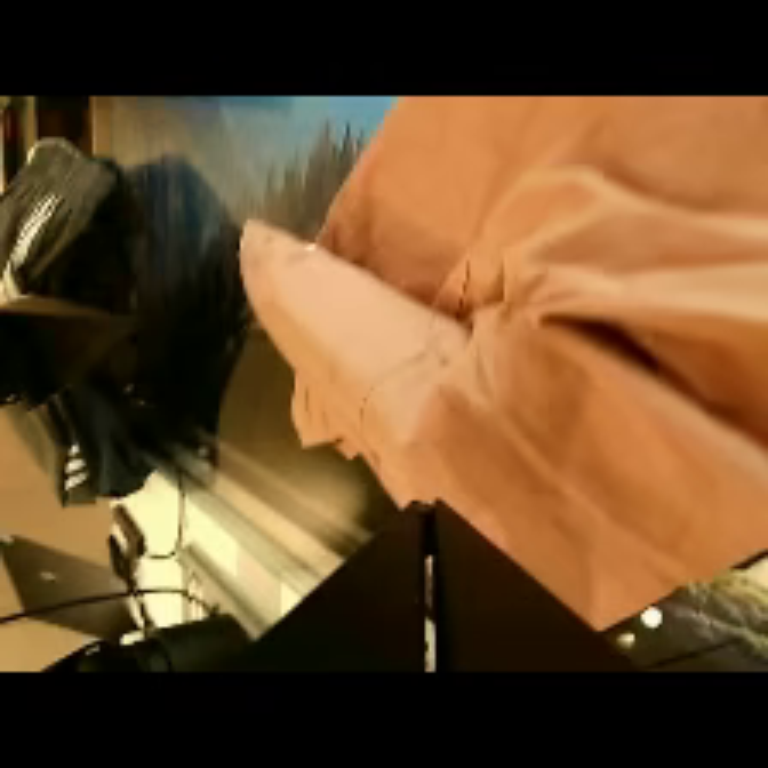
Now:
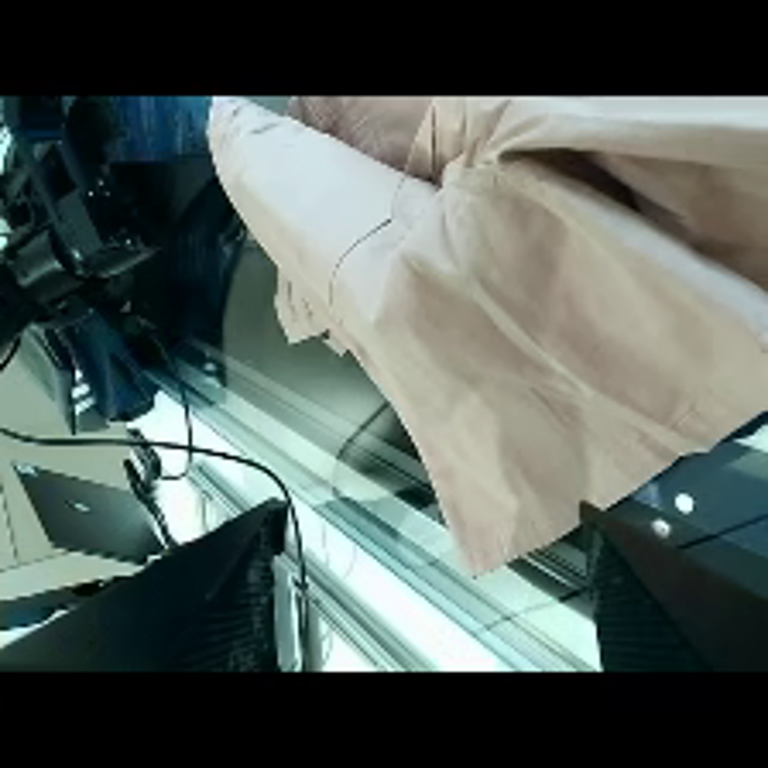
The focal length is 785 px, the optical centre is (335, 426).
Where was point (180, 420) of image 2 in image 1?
[172, 501]
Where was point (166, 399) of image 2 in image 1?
[160, 480]
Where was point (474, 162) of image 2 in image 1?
[511, 318]
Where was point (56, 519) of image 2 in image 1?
[30, 591]
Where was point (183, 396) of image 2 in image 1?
[179, 478]
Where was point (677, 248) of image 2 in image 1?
[687, 408]
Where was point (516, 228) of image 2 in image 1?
[546, 376]
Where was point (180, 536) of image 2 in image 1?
[158, 619]
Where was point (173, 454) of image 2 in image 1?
[162, 533]
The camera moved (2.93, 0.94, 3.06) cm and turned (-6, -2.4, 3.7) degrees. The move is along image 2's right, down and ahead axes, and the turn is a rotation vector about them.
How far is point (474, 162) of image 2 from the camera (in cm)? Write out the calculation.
Match in image 1: (511, 318)
Lens distortion: small
With the camera's turn undone = (511, 318) rotated by (6, 2.4, -3.7) degrees = (540, 218)
Parallax in x = 540 - 474 = 66 px
Pixels from centre = 540 - 335 = 205 px
Depth = (focal length * move right - pixels from centre * move ahead) / parallax = (785 * 2.93 - 205 * 3.06) / 66 = (2300.05 - 627.3) / 66 = 1672.75 / 66 = 25.3 cm
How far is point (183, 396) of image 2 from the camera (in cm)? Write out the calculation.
Match in image 1: (179, 478)
Lens distortion: small
With the camera's turn undone = (179, 478) rotated by (6, 2.4, -3.7) degrees = (214, 404)
Parallax in x = 214 - 183 = 31 px
Pixels from centre = 214 - 335 = -121 px
Depth = (focal length * move right - pixels from centre * move ahead) / parallax = (785 * 2.93 - (-121) * 3.06) / 31 = (2300.05 - (-370.26)) / 31 = 2670.31 / 31 = 86.1 cm
